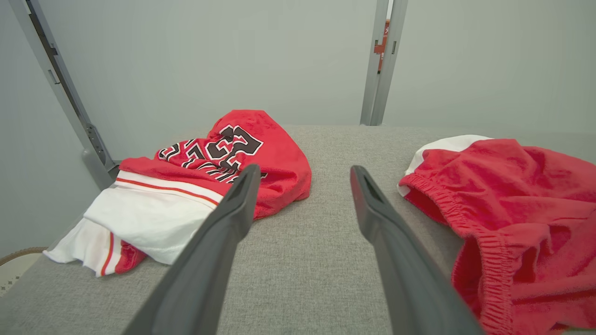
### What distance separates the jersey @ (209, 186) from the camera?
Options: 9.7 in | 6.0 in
9.7 in

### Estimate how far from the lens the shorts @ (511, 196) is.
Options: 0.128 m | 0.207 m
0.207 m

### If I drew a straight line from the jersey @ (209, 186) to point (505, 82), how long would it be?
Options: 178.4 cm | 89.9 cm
89.9 cm

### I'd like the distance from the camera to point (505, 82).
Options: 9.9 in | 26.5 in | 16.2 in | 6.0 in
26.5 in

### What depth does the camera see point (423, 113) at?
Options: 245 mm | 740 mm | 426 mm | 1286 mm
740 mm

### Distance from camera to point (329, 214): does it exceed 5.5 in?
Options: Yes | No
Yes

